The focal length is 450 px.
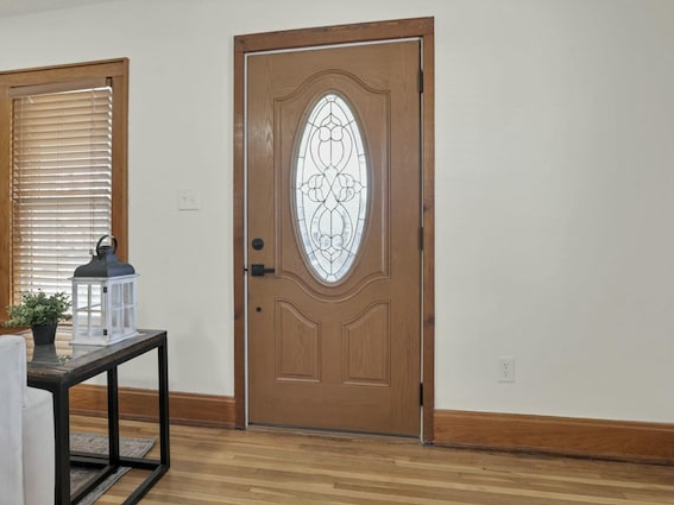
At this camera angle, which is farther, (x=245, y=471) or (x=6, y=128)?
(x=6, y=128)

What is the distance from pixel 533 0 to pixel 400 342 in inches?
74.4

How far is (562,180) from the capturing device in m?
2.31

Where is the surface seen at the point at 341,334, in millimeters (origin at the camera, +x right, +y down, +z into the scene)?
(25, 458, 2504)

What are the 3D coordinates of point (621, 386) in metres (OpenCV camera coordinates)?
(1.41, 0.67, 2.28)

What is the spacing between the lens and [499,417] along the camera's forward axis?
92.4 inches

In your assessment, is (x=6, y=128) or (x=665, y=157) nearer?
(x=665, y=157)

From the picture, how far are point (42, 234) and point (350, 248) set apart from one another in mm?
2023

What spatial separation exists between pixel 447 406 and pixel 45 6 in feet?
11.0

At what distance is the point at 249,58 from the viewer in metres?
2.57

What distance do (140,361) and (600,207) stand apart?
2693mm

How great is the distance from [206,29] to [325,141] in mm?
983

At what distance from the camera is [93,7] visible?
2.72 meters

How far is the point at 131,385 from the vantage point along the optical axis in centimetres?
270

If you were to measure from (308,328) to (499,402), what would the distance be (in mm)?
1080

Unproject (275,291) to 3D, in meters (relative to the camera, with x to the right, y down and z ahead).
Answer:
(-0.36, 0.23, 2.56)

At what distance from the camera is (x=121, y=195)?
2694mm

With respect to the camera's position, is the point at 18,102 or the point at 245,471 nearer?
the point at 245,471

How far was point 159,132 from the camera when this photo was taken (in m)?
2.65

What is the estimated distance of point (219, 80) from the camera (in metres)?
2.59

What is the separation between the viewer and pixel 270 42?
2520 mm
